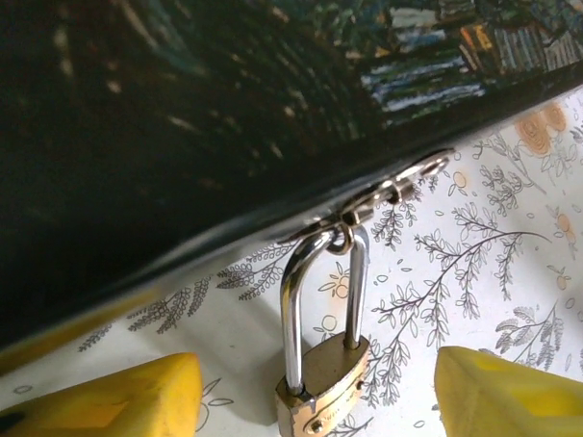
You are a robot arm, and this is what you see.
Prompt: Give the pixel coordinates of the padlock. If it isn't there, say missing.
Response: [322, 397]

